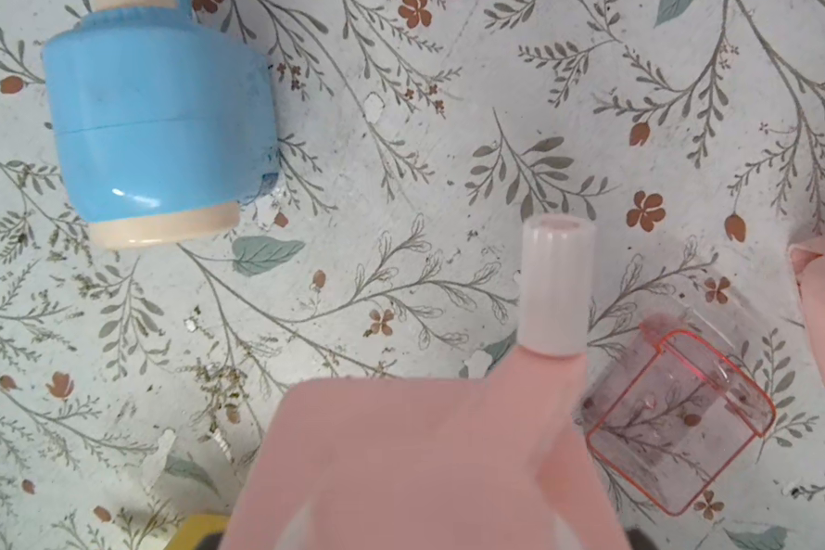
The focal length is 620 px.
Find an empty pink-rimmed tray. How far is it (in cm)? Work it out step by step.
Location: (678, 424)
Edges: (619, 355), (726, 467)
Size in the image = √((726 - 619)² + (467 - 355)²) = 155 px
Real size ≈ 6.9 cm
Distance from the camera = focal length × real size / size in the image = 620 × 6.9 / 155 = 27.6 cm
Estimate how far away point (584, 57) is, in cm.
26.4
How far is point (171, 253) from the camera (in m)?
0.28
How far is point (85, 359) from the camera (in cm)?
28.4
